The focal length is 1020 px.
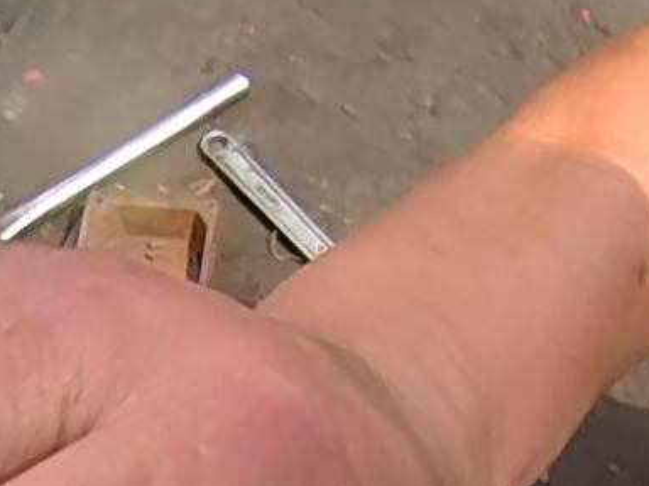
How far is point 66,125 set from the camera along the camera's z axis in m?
0.929

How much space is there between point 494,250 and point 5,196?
739 mm

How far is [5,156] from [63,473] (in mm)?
847

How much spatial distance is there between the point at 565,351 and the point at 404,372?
0.037 metres

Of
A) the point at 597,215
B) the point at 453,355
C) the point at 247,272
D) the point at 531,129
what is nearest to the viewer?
the point at 453,355

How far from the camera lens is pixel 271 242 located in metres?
0.834

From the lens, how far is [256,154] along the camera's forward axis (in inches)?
34.99

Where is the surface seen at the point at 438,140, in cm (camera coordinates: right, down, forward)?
(9.9, -8.9, 88.0)

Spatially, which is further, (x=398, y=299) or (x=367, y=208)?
(x=367, y=208)

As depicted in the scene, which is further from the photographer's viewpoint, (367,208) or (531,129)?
(367,208)

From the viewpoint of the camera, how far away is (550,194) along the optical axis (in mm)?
222

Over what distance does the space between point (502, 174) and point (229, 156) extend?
66.6cm

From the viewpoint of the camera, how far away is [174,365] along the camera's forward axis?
0.120m

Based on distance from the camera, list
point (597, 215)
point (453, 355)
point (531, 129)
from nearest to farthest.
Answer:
point (453, 355), point (597, 215), point (531, 129)

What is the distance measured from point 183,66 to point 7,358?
868 millimetres

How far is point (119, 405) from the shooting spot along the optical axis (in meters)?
0.116

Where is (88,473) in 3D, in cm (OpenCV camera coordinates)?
(-2.4, 2.3, 10.9)

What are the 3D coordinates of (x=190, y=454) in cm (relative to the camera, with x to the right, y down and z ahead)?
(-1.4, 2.2, 11.1)

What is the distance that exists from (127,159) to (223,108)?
0.337 ft

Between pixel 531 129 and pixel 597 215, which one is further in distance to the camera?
pixel 531 129

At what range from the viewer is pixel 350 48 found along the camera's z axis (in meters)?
0.968

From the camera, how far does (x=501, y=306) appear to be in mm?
198

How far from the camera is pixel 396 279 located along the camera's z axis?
0.202 m
